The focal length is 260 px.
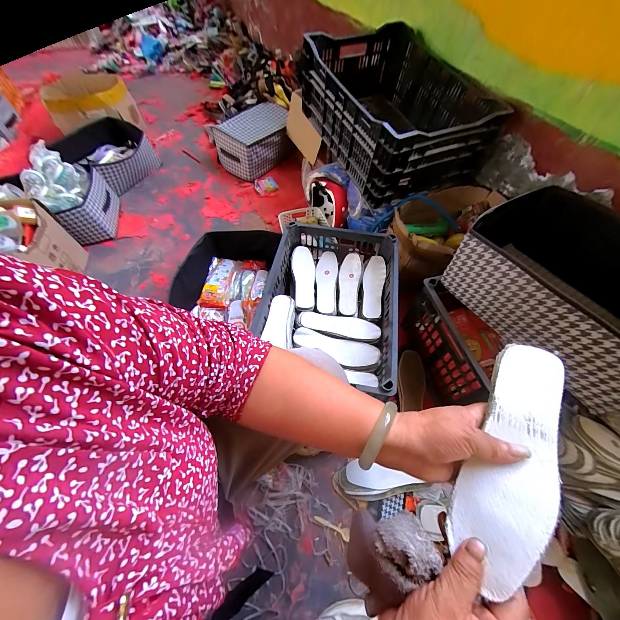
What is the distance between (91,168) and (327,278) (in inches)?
51.07

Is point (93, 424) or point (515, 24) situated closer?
point (93, 424)

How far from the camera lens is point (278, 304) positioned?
72.6cm

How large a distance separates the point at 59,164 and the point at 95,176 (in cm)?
13.0

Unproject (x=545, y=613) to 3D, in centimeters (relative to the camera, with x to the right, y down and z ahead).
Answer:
(50.7, 65.5, 56.9)

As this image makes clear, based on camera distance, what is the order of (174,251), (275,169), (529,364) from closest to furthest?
1. (529,364)
2. (174,251)
3. (275,169)

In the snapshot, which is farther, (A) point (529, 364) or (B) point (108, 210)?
(B) point (108, 210)

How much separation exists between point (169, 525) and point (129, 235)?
1.452 meters

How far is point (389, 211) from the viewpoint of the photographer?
0.901 meters

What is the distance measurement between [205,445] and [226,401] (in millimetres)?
48

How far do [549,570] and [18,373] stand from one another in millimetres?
973

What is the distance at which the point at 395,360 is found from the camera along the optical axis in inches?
23.33

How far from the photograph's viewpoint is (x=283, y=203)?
137.6 centimetres

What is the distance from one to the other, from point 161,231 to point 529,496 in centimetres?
149.3

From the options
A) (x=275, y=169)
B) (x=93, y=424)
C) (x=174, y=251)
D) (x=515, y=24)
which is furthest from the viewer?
(x=275, y=169)

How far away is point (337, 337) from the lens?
730 mm

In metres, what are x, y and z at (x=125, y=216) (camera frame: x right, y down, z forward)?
(-0.924, -0.469, 1.321)

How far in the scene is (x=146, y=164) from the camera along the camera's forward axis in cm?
154.4

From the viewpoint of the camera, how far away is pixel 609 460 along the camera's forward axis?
53.2cm

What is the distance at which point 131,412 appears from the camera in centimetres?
20.2

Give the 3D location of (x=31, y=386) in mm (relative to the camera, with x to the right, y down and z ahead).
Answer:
(-156, 43, 148)

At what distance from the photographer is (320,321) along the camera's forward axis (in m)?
0.757

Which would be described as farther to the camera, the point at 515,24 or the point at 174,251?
the point at 174,251
